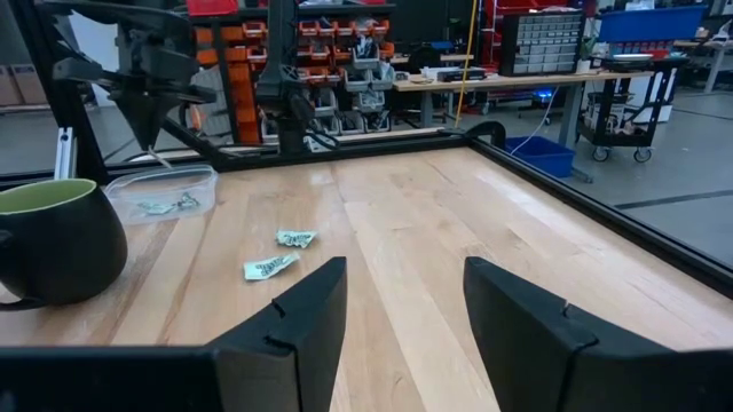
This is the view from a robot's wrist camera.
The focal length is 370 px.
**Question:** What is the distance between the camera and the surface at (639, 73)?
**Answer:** approximately 248.4 centimetres

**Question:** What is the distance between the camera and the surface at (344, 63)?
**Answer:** approximately 227.9 centimetres

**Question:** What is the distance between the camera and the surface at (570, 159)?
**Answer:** approximately 261.0 centimetres

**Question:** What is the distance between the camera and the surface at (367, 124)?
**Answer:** approximately 241.3 centimetres

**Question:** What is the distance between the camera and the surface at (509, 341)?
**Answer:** approximately 7.8 centimetres

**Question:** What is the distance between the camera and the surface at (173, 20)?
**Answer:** approximately 45.1 centimetres

